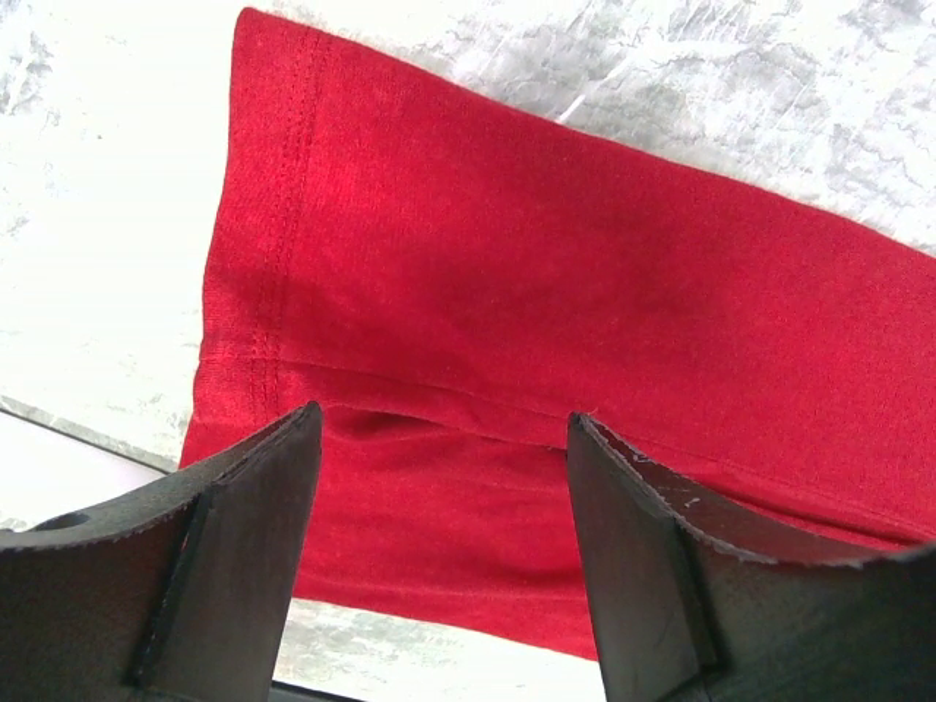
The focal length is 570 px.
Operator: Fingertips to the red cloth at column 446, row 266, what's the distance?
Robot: 6.8 centimeters.
